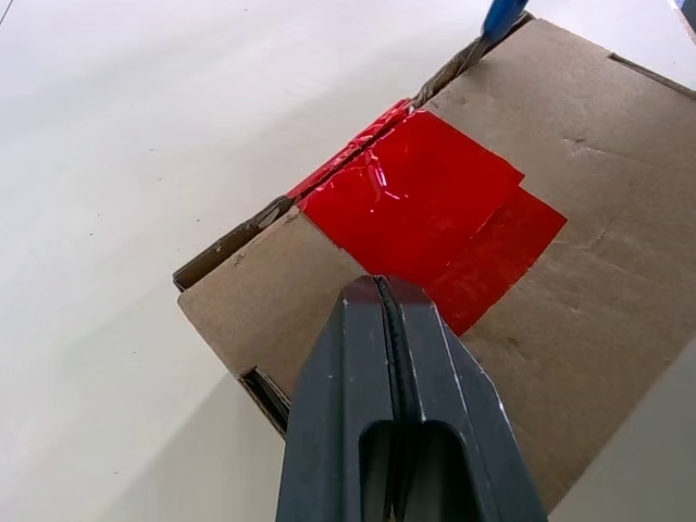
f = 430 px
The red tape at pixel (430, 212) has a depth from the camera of 0.115 m.
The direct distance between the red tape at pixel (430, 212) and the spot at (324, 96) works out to 0.109 m.
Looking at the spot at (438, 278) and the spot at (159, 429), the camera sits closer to the spot at (438, 278).
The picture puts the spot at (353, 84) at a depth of 0.199 m.
